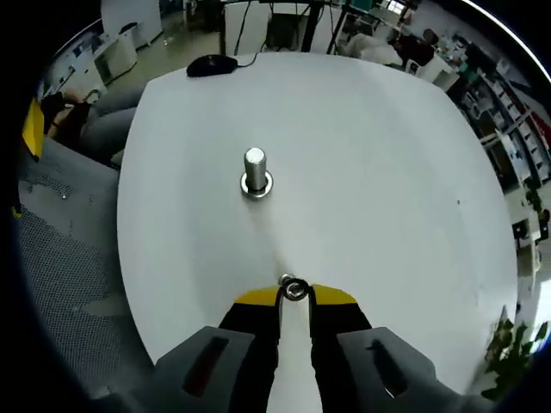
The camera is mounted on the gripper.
### distance camera the computer mouse @ x=211, y=64
10.0 inches.

### Say which is nearer to the lens: the washer @ x=293, y=291 or the threaded stud @ x=255, y=171.
Looks like the washer.

### Do you think pixel x=223, y=227 or pixel x=269, y=75 is closer to the camera?
It looks like pixel x=223, y=227 is nearer.

### Along the viewing direction, how far away is pixel x=312, y=190?
I'd estimate 8.4 inches.

### Estimate how far from the lens pixel x=410, y=209 is.
I'd estimate 8.9 inches.

### For pixel x=178, y=101 and pixel x=268, y=296, whose distance to the camera is larger?
Pixel x=178, y=101 is the farther one.

### Range to pixel x=401, y=151?
Approximately 10.4 inches.

### Q: distance between pixel x=178, y=101 and the threaded stud @ x=255, y=171?
Best guess: 9.5 inches.

